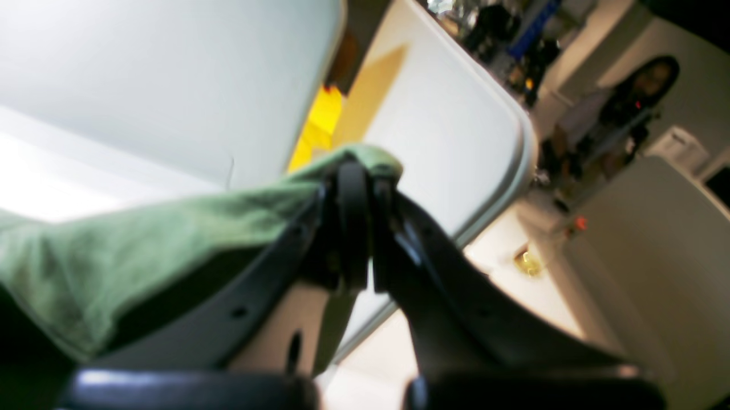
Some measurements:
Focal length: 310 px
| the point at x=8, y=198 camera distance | 45.7 cm |
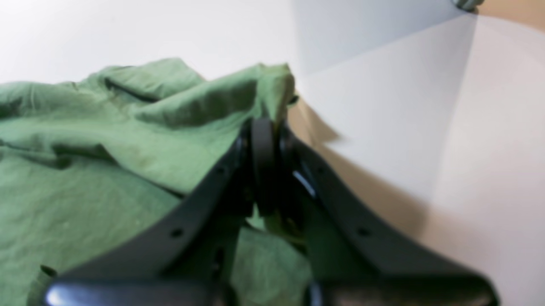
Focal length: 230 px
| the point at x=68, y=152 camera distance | 15.9 cm |
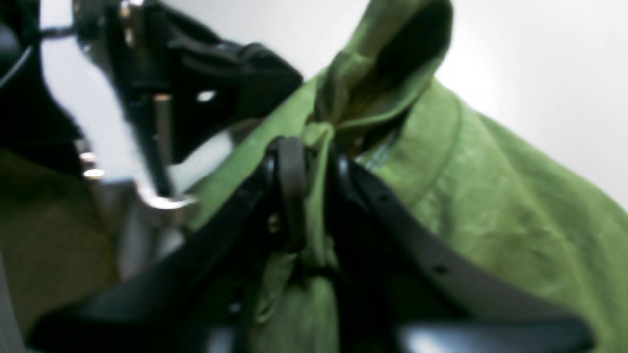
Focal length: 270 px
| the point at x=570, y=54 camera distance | 16.0 cm |
